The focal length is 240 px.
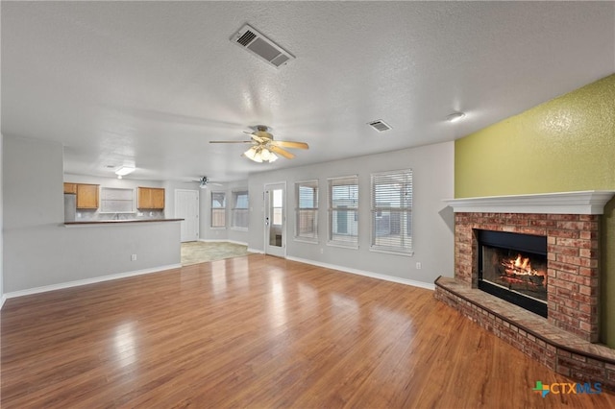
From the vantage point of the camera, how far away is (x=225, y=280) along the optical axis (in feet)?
15.5

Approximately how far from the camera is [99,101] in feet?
8.27

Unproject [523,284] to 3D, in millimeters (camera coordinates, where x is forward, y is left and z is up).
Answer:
(3002, -2683, -998)

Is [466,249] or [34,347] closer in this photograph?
[34,347]

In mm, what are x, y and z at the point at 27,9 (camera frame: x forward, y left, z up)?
(1336, 1550, 1082)

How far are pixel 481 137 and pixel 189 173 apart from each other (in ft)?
24.5

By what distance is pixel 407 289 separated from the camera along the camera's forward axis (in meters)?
4.19

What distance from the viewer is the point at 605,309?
84.2 inches

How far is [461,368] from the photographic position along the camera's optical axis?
2131mm

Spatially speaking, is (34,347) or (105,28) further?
(34,347)

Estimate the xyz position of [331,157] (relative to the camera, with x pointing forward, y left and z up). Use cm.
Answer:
(537, -52, 104)

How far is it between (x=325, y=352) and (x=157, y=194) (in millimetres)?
9111

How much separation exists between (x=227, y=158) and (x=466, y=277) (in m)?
5.00

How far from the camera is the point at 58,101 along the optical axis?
2.51 metres

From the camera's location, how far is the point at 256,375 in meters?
2.03

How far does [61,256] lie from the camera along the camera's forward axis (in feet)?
13.7

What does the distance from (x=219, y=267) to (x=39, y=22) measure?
509 centimetres

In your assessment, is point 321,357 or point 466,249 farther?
point 466,249

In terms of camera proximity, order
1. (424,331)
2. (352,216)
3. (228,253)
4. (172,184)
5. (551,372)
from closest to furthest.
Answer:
(551,372)
(424,331)
(352,216)
(228,253)
(172,184)

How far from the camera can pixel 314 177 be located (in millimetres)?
6062

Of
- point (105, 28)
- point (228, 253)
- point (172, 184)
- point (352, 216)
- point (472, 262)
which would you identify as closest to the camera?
point (105, 28)

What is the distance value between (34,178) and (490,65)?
6227 millimetres

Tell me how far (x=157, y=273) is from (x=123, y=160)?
275cm
